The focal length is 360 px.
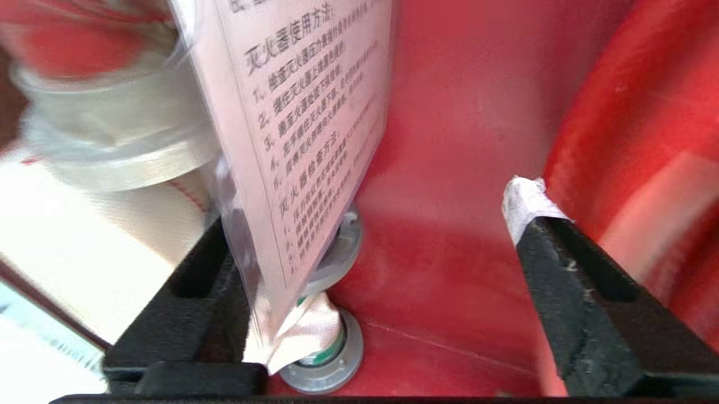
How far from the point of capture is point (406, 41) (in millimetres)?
195

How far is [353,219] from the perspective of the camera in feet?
0.833

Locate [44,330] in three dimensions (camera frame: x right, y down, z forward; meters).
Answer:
(-0.275, 0.110, 0.316)

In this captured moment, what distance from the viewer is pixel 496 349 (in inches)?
16.33

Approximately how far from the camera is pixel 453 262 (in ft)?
1.065

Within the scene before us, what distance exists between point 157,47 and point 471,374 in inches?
17.22

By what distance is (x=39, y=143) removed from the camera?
0.159 m

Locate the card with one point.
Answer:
[303, 111]

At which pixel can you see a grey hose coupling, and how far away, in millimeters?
[326,359], 397 millimeters

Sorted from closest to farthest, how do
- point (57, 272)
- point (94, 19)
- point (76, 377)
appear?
1. point (94, 19)
2. point (57, 272)
3. point (76, 377)

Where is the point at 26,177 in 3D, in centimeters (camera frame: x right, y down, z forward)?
(-18.5, -1.4, 20.2)

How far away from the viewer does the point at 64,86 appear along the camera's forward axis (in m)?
0.140

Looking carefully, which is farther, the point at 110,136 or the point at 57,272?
the point at 57,272

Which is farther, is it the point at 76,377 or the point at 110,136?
the point at 76,377

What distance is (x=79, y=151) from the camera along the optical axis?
0.153m

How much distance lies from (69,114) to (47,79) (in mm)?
14

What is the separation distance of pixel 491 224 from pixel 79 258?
0.961 feet

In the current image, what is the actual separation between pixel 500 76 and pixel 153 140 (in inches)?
6.73

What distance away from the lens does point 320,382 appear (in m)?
0.400
